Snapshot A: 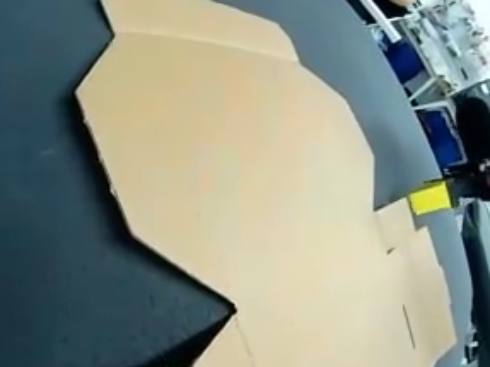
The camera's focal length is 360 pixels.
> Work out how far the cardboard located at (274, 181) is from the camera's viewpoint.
194 mm
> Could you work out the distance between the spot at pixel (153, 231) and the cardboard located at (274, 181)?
86 mm
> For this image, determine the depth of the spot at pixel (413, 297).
302 mm
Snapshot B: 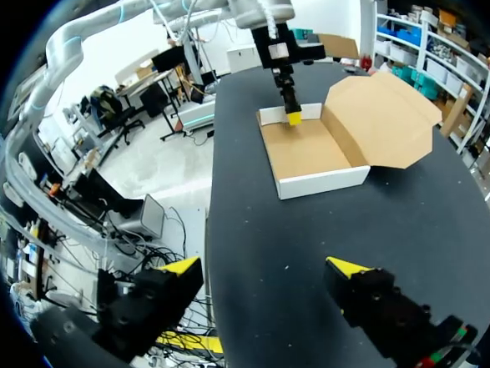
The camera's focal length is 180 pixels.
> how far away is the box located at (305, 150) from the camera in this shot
303 mm
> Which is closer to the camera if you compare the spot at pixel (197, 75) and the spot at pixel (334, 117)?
The spot at pixel (334, 117)
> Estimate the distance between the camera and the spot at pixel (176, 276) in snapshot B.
69 mm
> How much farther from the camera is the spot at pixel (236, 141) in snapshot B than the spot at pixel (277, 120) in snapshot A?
135 mm
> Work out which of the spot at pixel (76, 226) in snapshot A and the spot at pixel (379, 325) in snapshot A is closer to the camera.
The spot at pixel (76, 226) in snapshot A
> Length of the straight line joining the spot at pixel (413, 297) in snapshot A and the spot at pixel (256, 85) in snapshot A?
236 mm
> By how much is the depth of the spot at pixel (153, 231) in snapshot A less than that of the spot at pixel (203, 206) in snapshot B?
981 mm
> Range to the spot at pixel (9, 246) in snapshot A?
87 mm
